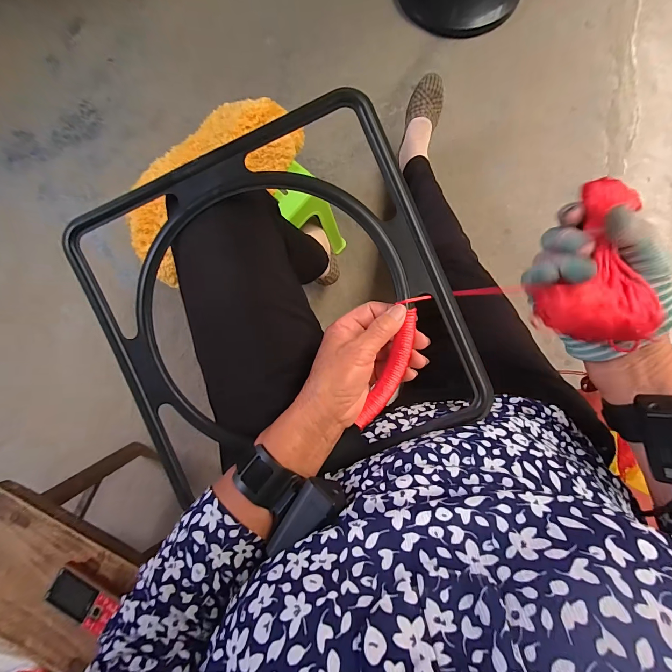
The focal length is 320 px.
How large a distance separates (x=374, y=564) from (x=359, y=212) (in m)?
0.275

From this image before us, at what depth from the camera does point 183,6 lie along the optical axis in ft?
3.509

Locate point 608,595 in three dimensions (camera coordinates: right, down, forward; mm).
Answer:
(124, 118, 148)

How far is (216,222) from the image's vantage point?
1.087 ft

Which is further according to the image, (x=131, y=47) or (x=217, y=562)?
(x=131, y=47)

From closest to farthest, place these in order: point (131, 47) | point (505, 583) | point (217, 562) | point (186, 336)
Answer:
point (505, 583) < point (217, 562) < point (186, 336) < point (131, 47)

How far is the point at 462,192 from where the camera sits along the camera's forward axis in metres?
0.860

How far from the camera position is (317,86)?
3.261 ft

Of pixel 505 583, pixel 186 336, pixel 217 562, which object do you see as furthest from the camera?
pixel 186 336

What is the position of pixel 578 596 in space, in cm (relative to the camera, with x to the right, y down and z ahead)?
(11.1, 12.0, 14.9)

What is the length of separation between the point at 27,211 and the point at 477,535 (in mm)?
1513

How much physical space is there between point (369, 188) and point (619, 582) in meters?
0.969

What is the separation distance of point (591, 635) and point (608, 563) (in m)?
0.036

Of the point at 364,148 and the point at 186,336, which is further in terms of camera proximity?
the point at 364,148

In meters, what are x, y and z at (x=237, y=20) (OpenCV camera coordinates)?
(-0.316, -1.017, 1.047)

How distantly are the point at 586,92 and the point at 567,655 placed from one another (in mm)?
1291

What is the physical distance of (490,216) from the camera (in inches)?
32.62

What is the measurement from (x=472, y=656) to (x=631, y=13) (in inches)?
62.17

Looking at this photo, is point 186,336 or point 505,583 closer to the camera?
point 505,583

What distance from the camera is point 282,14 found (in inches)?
40.79

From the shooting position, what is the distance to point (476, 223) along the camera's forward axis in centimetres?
82.2

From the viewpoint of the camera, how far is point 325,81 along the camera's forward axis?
0.997 m

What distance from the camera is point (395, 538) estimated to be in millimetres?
201
